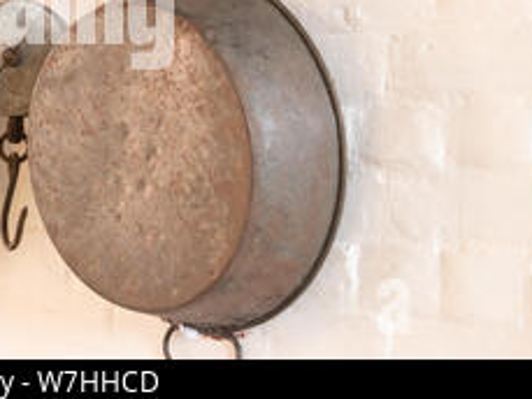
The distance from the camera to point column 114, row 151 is 1.79 metres.
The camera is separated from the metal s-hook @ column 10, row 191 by 2.02 metres.
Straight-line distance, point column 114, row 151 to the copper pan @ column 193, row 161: 0.11 metres.
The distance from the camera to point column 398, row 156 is 1.70 metres.
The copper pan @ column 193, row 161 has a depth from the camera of 1.71 metres.
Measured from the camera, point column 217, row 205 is 1.68 metres away.
